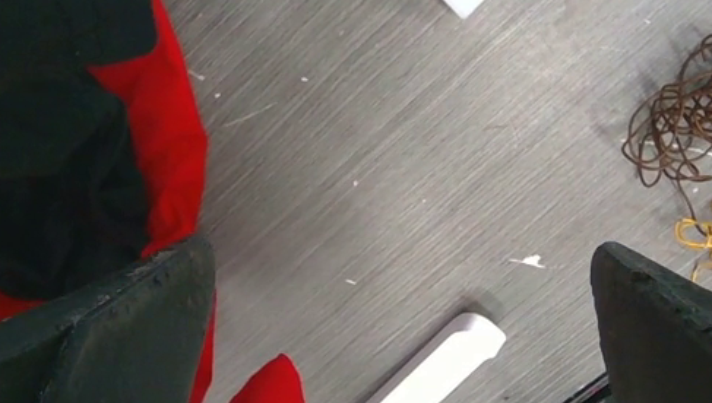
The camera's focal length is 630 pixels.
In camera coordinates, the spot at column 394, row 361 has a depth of 45 cm.
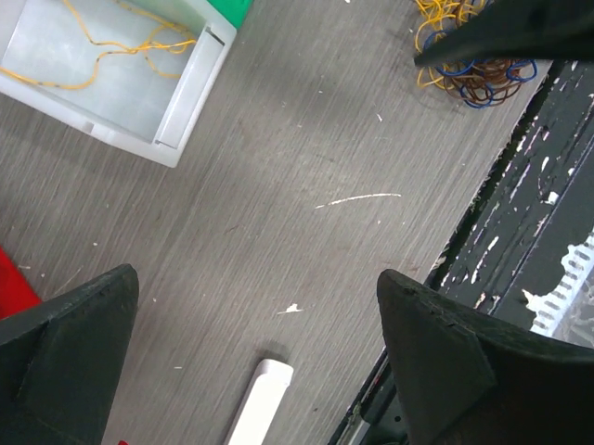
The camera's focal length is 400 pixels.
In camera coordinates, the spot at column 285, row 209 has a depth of 36 cm.
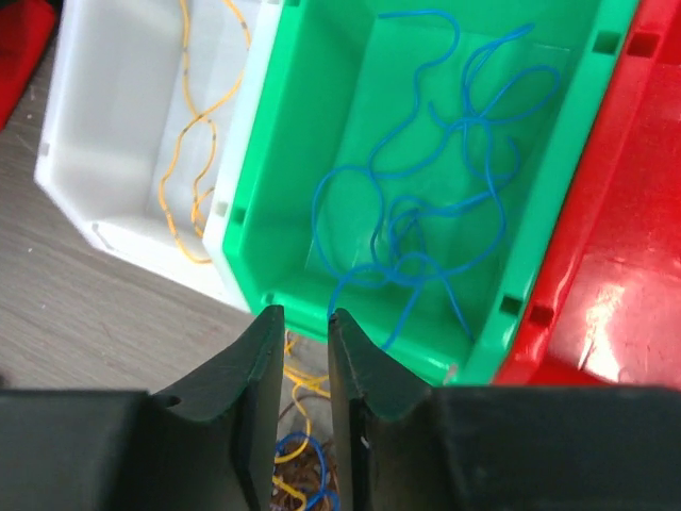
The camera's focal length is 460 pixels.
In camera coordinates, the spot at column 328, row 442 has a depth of 27 cm.
